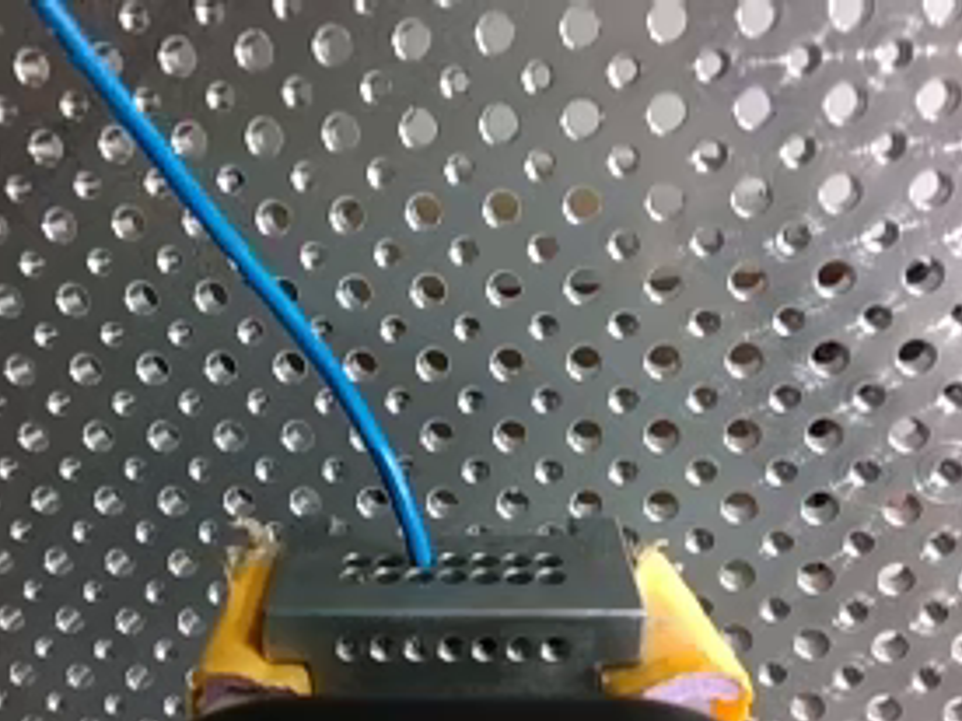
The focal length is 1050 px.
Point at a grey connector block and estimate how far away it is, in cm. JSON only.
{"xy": [505, 621], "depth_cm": 11.8}
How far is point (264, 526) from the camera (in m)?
0.306
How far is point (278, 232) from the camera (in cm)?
27.7
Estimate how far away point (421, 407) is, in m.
0.286
